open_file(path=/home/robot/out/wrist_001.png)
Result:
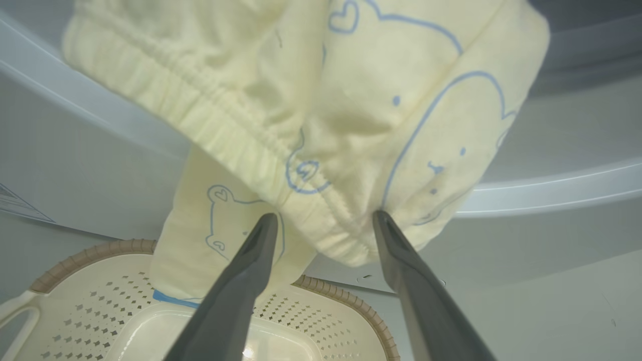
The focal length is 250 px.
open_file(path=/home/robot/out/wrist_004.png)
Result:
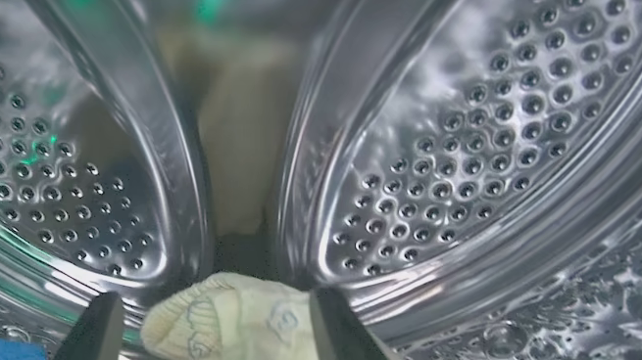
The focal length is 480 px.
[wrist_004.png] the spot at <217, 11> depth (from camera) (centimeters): 20.4
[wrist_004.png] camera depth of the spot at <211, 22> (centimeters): 20.5
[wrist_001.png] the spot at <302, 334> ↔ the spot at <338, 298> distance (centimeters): 7.6
